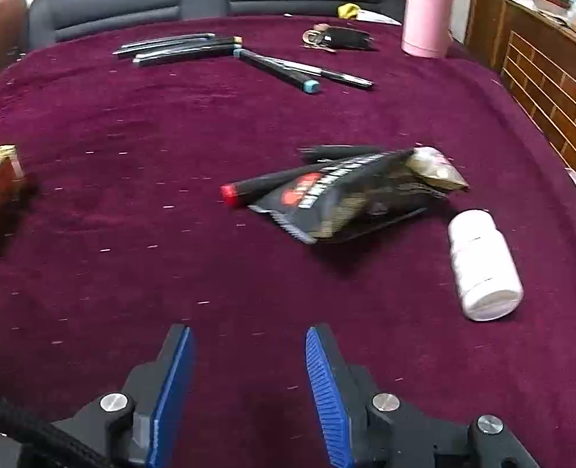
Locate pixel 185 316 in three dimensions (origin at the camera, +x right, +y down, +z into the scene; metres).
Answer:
(-0.054, 0.044, 0.180)

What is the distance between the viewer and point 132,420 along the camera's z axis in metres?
0.070

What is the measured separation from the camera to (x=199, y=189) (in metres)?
0.250

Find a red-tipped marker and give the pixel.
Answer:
(259,184)

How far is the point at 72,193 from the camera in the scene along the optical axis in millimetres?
246

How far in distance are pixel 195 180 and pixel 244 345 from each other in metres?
0.135

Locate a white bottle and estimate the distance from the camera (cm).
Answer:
[483, 263], 17.0 cm

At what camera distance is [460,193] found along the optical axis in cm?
25.5

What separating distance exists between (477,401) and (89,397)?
19.6 cm

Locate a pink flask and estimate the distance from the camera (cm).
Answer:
(428, 11), 40.0 cm

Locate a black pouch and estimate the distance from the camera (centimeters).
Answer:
[346, 197], 19.2 centimeters

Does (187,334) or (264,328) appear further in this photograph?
(264,328)

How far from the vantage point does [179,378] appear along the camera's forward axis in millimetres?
92

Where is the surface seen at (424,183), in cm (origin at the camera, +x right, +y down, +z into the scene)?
(8.6, -3.2, 21.2)

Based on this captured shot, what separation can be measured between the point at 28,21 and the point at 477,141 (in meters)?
1.827

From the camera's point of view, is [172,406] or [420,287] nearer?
[172,406]

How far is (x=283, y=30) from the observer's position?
503 millimetres

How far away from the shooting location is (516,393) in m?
0.150

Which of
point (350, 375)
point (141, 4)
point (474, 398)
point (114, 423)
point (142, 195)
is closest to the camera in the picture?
point (114, 423)

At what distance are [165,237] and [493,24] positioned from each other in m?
1.562

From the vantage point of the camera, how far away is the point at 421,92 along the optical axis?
1.213 ft
